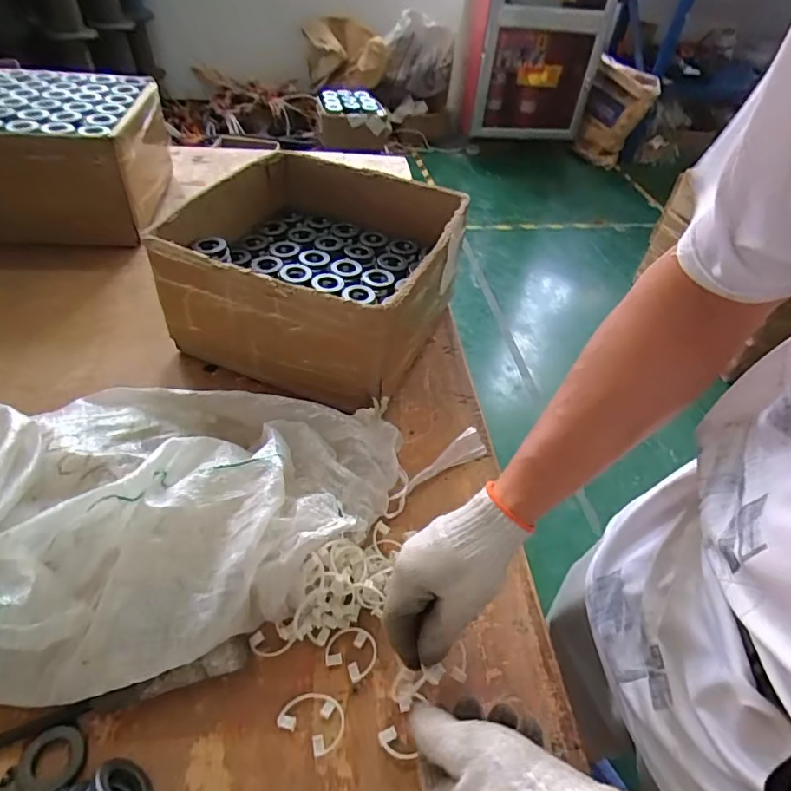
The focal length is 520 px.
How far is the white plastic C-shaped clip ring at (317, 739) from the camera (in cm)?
41.6
